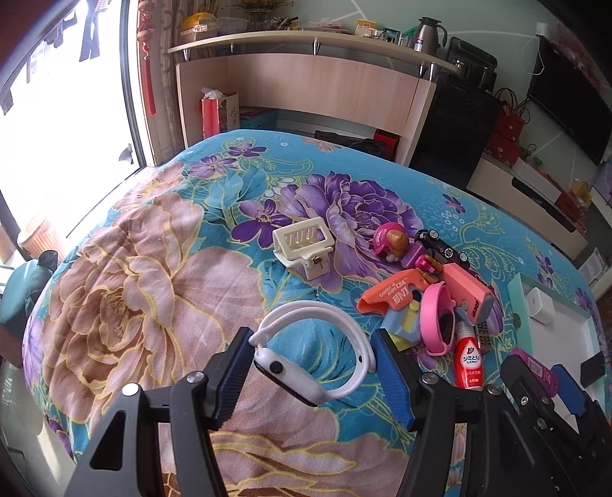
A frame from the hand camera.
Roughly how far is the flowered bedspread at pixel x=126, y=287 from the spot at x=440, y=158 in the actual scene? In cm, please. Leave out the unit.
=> 136.8
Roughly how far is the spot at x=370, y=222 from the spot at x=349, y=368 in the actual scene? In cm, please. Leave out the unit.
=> 18.0
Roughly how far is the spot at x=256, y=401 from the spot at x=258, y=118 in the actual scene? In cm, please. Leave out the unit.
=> 154.9
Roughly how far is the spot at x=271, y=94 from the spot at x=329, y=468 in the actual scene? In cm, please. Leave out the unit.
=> 165.4
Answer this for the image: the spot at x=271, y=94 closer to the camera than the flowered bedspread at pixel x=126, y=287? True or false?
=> False.
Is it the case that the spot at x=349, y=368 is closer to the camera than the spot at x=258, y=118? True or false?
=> True.
